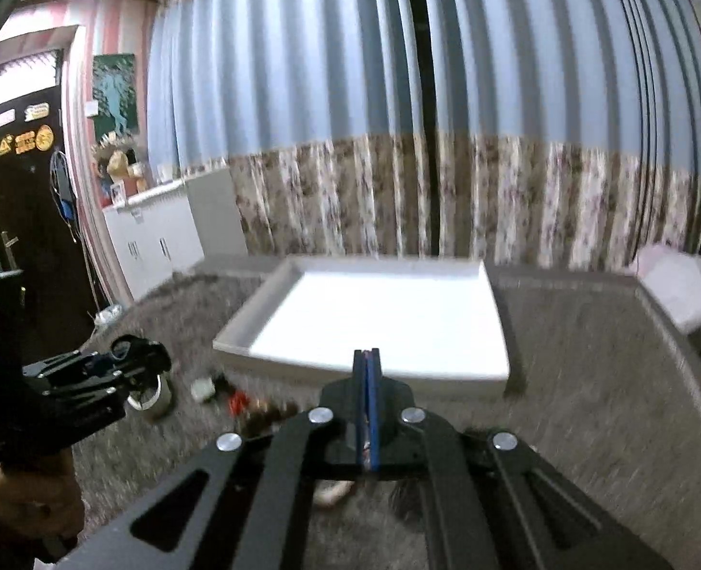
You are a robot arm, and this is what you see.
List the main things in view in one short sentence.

There is a white tray, a gripper, some small items, long curtains, a pale cabinet and a dark door.

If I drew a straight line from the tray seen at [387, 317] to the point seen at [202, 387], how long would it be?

10 inches

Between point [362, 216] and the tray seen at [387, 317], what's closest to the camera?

the tray seen at [387, 317]

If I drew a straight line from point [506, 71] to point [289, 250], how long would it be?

65 inches

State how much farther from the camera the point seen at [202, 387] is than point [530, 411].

3 inches

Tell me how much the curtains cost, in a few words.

Can't tell from the photo.

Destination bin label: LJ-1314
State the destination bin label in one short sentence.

The destination bin label is LJ-1314.

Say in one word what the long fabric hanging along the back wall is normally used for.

Privacy

